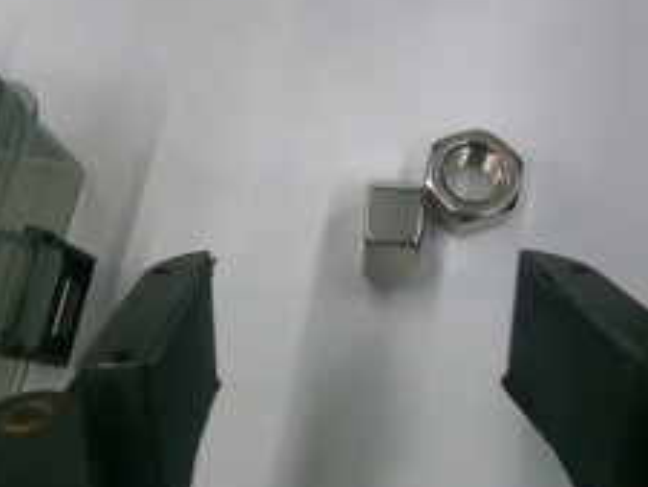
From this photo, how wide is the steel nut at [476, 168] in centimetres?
2.0 cm

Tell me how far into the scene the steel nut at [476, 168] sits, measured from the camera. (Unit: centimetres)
14.9 cm

